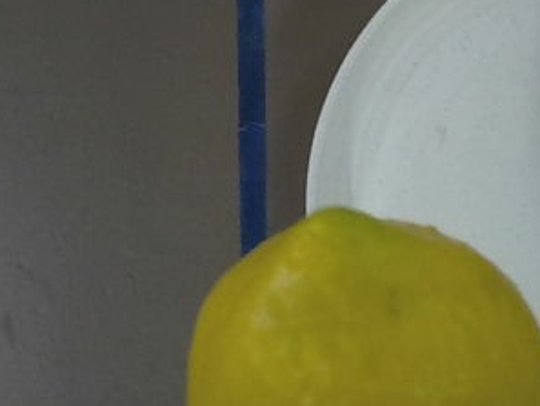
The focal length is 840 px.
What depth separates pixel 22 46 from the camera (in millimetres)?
304

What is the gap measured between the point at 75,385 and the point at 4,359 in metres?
0.029

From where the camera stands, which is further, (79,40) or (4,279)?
(4,279)

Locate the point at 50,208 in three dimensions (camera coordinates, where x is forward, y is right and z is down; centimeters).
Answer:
(31.8, -8.2, 0.2)

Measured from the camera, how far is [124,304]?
32.7 cm

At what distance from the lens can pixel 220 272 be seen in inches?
12.80

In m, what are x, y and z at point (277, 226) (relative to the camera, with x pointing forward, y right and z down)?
(0.321, 0.003, 0.009)

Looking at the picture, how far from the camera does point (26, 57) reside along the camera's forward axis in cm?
30.5

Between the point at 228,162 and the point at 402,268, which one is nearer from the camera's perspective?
the point at 402,268

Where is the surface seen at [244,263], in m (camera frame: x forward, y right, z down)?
(0.151, -0.004, 0.011)

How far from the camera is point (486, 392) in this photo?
0.429 ft

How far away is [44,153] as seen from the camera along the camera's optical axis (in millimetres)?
314

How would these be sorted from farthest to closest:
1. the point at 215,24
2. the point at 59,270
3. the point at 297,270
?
1. the point at 59,270
2. the point at 215,24
3. the point at 297,270

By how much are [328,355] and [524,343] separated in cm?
3.5

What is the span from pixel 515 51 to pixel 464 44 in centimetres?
1.9

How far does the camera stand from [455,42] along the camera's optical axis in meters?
0.301

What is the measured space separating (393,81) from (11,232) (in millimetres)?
152

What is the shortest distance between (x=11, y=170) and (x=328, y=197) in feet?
0.385

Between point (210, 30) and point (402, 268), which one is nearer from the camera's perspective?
point (402, 268)

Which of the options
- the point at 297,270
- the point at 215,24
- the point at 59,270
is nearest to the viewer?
the point at 297,270

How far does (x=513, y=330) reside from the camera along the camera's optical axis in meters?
0.139

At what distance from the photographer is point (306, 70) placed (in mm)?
307

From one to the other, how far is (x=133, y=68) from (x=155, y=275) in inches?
3.10
